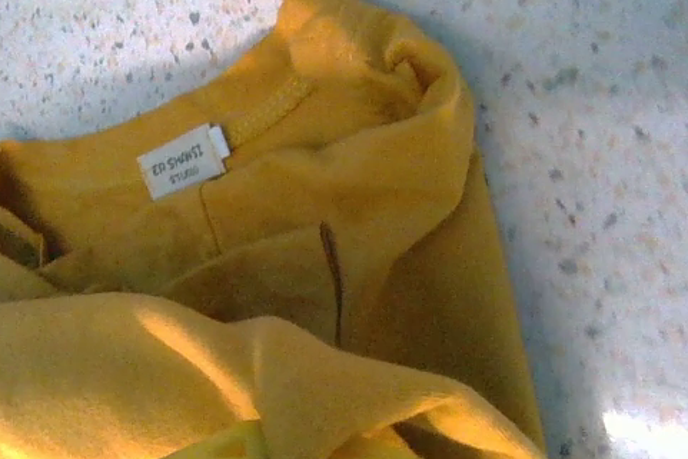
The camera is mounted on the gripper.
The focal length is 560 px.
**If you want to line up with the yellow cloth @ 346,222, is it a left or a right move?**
Right

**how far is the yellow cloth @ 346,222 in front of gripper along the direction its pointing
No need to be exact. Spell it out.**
Seventy-two millimetres

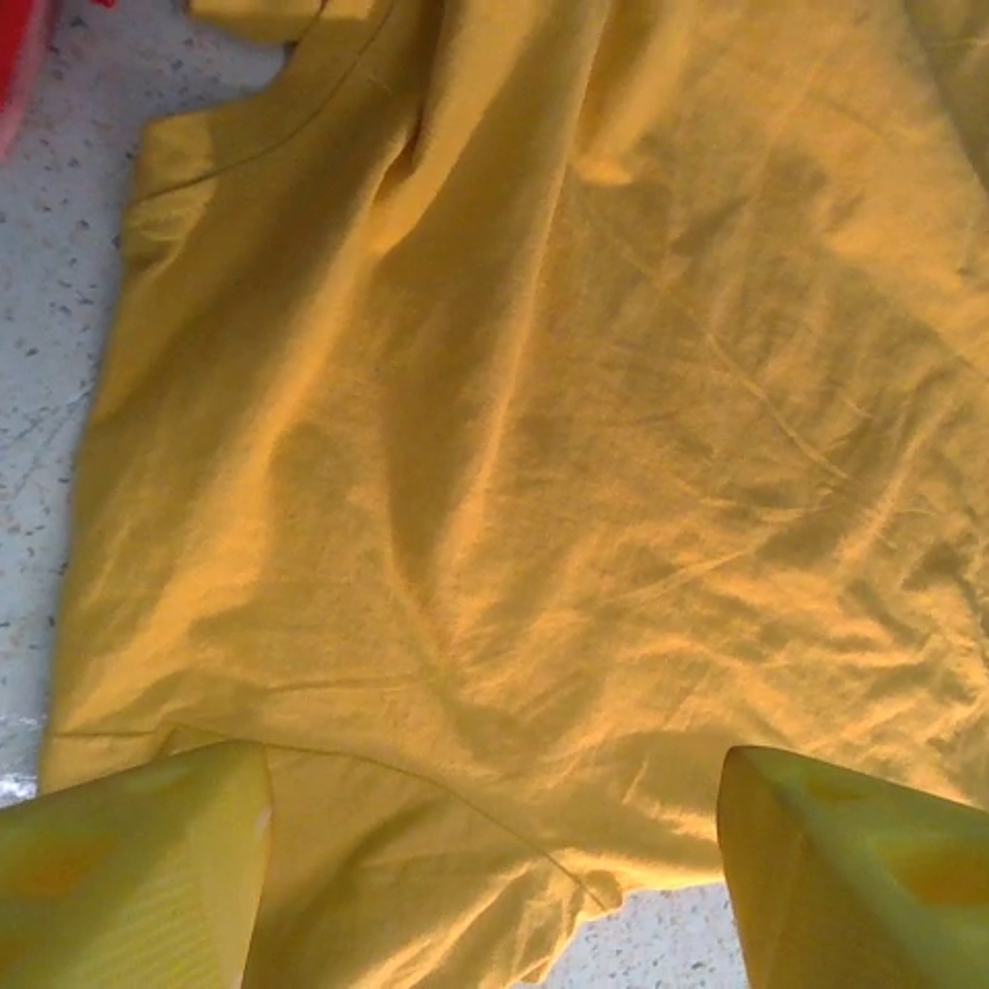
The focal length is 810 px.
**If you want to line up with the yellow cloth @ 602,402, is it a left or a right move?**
Right

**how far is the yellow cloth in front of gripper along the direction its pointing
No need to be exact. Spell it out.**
One hundred ninety-three millimetres

